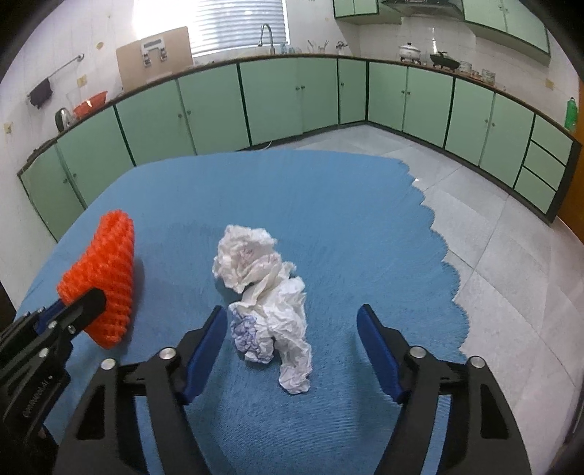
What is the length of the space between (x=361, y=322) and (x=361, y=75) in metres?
2.397

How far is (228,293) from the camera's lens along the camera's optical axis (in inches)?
5.99

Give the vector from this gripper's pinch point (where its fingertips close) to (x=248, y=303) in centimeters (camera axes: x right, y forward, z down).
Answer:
(-2.5, -1.2, -0.6)

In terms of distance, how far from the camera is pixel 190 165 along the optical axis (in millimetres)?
331

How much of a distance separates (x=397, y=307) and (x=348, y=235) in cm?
7.3

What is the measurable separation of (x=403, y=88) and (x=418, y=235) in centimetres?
211.8

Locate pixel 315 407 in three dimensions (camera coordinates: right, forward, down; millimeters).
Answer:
(12, 96, 84)

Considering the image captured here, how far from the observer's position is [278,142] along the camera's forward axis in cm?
170.8

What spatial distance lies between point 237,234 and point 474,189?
1.650 m

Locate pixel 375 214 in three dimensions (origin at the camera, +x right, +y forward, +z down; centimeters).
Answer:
(7.6, 19.4, -3.1)

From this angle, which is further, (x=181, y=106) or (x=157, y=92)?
(x=181, y=106)

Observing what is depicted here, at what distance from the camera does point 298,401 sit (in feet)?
0.327

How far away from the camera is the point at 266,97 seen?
136.6 centimetres

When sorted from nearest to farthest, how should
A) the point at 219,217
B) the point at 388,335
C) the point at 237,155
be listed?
the point at 388,335
the point at 219,217
the point at 237,155

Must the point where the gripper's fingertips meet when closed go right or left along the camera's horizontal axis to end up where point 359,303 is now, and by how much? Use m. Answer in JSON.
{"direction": "right", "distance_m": 0.042}

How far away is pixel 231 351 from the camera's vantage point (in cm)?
12.3

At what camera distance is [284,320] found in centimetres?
10.8

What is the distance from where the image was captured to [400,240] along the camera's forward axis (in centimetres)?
16.8

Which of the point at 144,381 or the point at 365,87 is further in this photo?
the point at 365,87

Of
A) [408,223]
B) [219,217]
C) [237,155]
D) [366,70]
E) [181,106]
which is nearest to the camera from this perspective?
[408,223]

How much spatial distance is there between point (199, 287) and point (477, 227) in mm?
1256

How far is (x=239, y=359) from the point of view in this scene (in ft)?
0.390

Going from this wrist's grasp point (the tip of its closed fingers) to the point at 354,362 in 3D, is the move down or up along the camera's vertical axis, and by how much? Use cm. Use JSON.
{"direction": "down", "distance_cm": 2.7}

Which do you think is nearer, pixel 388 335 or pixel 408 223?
pixel 388 335

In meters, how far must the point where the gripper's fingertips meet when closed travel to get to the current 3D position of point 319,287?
0.028

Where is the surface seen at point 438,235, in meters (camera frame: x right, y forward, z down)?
(0.125, 0.163, -0.011)

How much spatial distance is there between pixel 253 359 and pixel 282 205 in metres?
0.150
